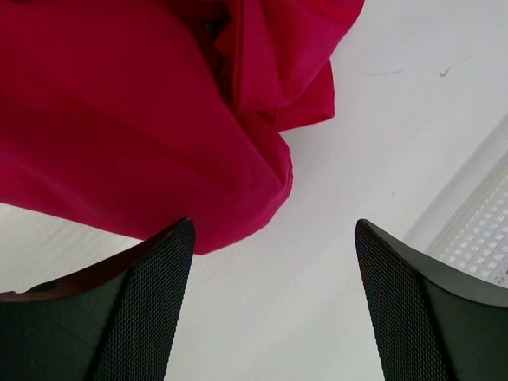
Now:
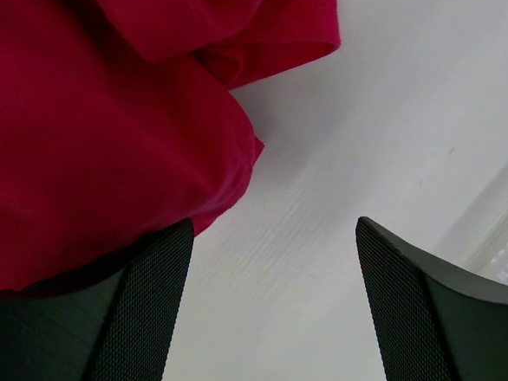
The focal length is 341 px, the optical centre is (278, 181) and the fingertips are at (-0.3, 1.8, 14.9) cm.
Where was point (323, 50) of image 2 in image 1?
[321, 120]
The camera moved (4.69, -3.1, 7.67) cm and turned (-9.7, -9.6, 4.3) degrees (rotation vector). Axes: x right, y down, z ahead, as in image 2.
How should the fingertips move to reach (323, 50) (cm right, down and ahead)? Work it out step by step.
Match in image 1: (321, 120)
Lens distortion: small
Without the rotation = (321, 120) rotated by (9.7, 9.6, -4.3) degrees = (377, 49)
Shift in x = 377 - 323 = 54 px
Pixels from centre = 377 - 278 = 99 px
Depth = (focal length × move right - pixels from centre × move ahead) / shift = (341 × 4.69 - 99 × 7.67) / 54 = (1599.29 - 759.33) / 54 = 839.96 / 54 = 15.6 cm
Right of the camera = (x - centre x) × depth / focal length = (323 - 278) × 15.6 / 341 = 2.1 cm
Down from the camera = (y - centre y) × depth / focal length = (50 - 181) × 15.6 / 341 = -6.0 cm
Offset = (right, down, depth) - fingertips = (2.1, -6.0, 15.6) - (-0.3, 1.8, 14.9) = (2.4, -7.8, 0.7) cm
Between the fingers? no
